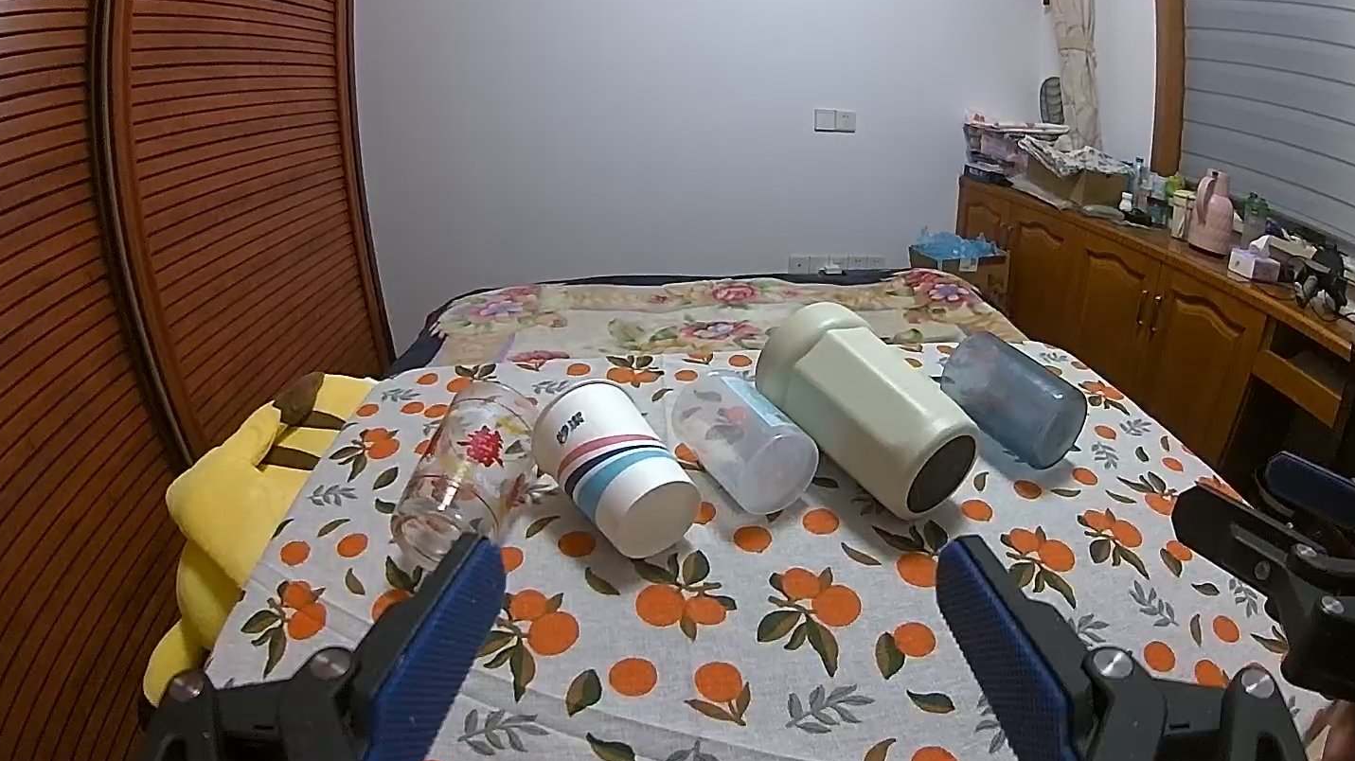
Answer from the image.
To move the blue translucent cup at (1017, 397) toward the middle of the image, do I slide it right or left?
left

From the camera's angle, does the white striped paper cup at (615, 468) head right if it's pushed at the blue translucent cup at (1017, 397)?
yes

Would the wooden cabinet at (1164, 317) be left of centre in a horizontally flipped copy of this image?
yes

